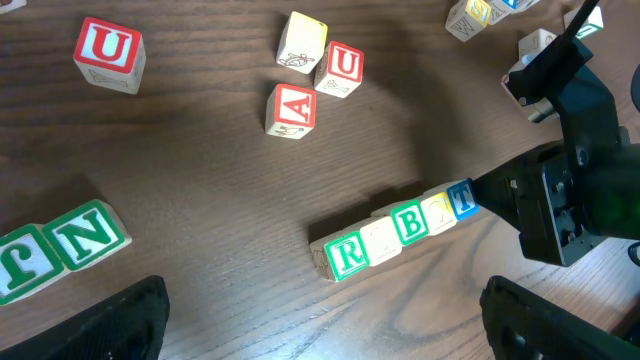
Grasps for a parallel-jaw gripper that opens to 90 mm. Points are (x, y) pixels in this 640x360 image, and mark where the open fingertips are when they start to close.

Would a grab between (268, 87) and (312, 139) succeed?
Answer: Yes

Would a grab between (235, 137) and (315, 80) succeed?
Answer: No

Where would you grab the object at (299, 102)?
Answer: [[234, 100], [331, 127]]

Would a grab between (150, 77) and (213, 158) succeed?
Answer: No

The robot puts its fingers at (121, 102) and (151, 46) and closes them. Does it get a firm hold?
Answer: Yes

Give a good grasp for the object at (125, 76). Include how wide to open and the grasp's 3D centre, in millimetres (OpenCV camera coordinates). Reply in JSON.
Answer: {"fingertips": [[68, 53], [160, 76]], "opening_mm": 54, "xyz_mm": [-137, -76, 214]}

